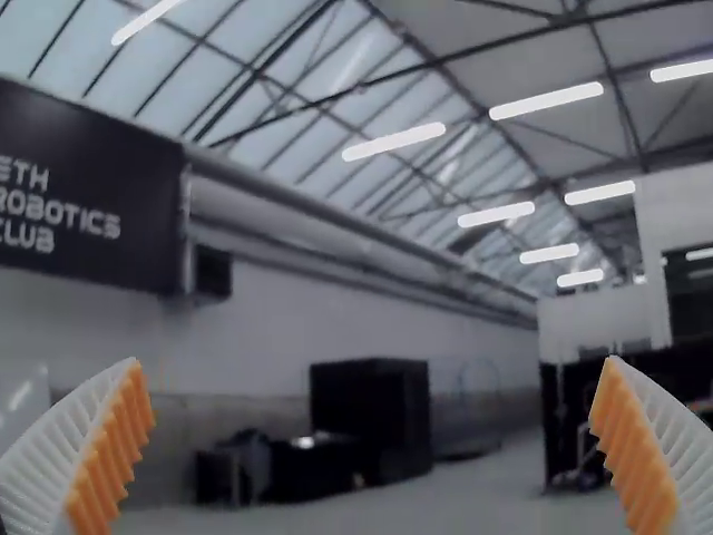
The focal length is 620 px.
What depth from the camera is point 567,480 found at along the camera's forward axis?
7573 millimetres

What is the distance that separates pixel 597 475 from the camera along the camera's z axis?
699.4cm
